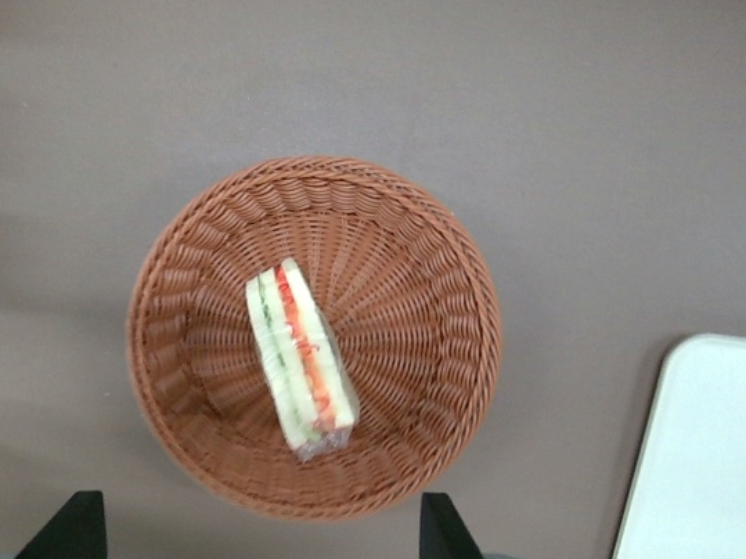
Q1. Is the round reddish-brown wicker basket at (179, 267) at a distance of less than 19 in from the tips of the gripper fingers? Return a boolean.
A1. True

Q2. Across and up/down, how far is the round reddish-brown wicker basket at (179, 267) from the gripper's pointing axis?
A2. Left by 9 cm / up by 6 cm

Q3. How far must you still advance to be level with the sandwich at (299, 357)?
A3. 21 cm

